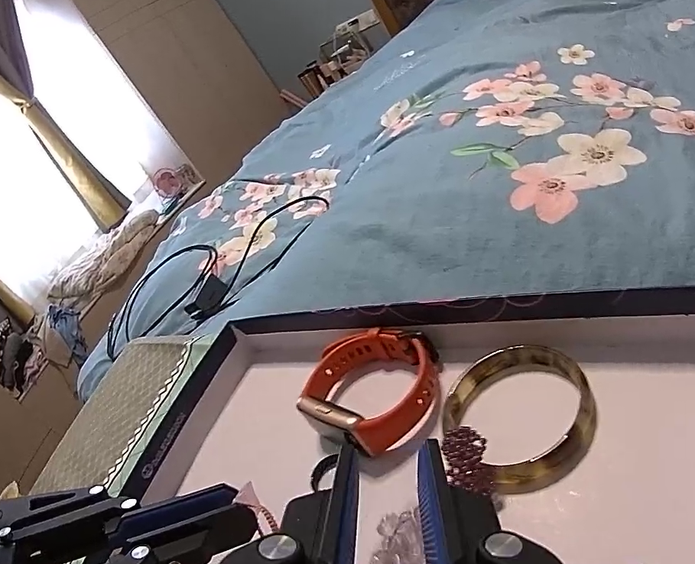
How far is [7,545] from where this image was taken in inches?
5.34

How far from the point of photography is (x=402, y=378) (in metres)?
0.23

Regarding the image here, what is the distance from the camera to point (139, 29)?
83.60 inches

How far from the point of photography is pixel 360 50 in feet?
7.63

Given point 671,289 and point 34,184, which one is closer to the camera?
point 671,289

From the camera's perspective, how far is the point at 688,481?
116 millimetres

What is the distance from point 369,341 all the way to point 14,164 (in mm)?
2595

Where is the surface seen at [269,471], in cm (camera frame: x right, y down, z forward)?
(-4.2, 9.7, 22.7)

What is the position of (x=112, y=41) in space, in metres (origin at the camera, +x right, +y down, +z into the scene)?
(-1.238, -1.297, 2.017)

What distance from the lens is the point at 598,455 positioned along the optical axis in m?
0.14

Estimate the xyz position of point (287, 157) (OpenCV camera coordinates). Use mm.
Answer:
(-148, -303, 1109)

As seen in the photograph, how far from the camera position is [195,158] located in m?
2.40

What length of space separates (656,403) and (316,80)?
8.042ft

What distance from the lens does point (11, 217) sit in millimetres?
1976

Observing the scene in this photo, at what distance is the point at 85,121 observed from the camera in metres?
2.23

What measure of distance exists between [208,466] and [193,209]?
0.98 m

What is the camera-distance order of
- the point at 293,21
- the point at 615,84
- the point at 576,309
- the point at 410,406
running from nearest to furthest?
the point at 576,309 < the point at 410,406 < the point at 615,84 < the point at 293,21

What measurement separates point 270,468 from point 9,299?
232.0 centimetres

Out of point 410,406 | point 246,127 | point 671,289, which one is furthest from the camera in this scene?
point 246,127

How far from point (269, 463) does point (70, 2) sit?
8.718ft

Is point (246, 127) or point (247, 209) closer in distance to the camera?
point (247, 209)

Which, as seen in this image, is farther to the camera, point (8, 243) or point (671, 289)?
point (8, 243)

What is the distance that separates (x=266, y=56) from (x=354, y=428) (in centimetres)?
293.6
